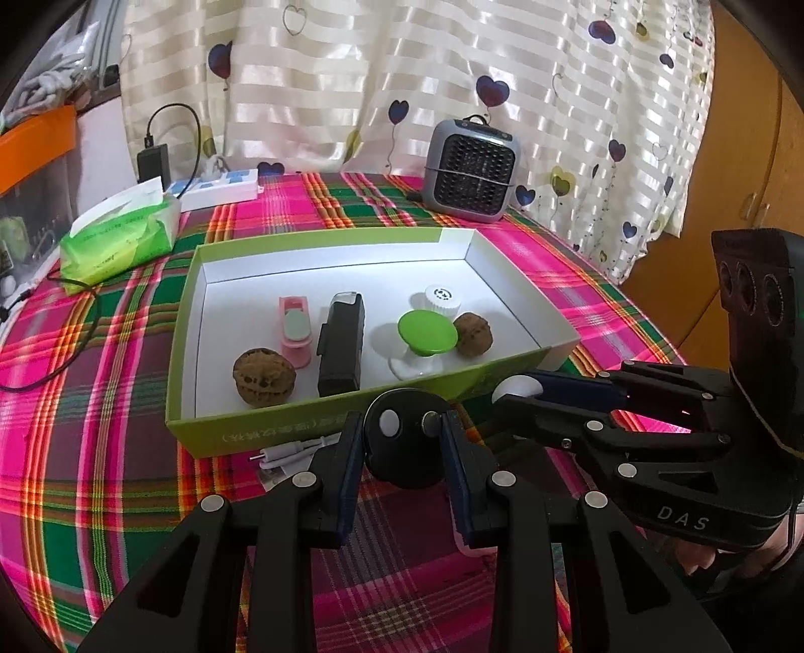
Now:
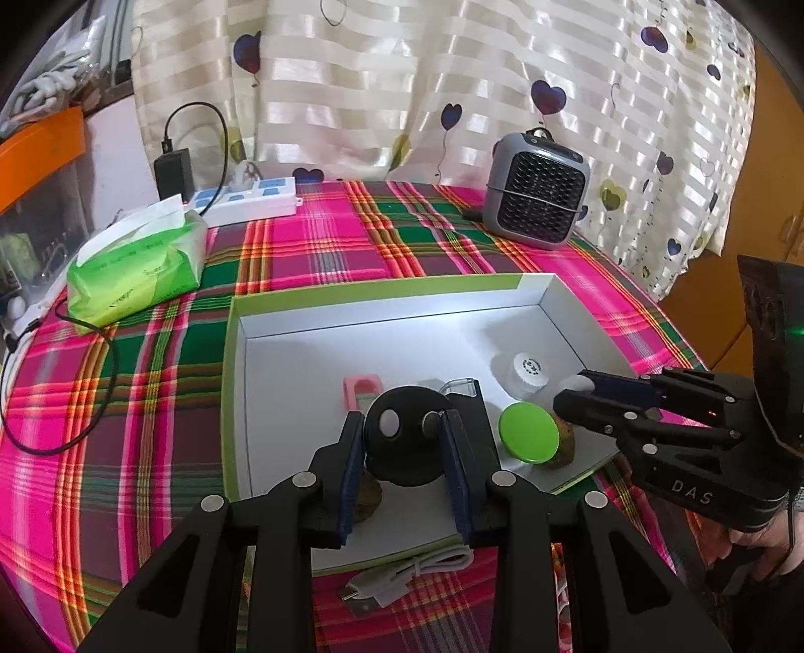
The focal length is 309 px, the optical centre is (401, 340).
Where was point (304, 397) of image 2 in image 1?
[247, 320]
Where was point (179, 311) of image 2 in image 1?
[154, 270]
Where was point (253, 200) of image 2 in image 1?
[220, 187]
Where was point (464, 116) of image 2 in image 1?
[411, 111]
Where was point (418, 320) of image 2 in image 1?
[351, 268]
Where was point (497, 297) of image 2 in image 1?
[422, 250]
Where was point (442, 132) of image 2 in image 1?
[391, 126]
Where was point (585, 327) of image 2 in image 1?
[503, 270]
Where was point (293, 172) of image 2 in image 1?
[257, 165]
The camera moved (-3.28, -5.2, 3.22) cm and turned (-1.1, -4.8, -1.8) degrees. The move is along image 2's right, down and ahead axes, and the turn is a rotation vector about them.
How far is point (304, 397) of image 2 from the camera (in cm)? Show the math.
In image 1: (247, 320)
Lens distortion: too large to triangulate
Depth by eye ~ 16.4 cm
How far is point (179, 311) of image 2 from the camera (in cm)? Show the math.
In image 1: (154, 270)
Lens distortion: too large to triangulate
Depth by eye ~ 19.4 cm
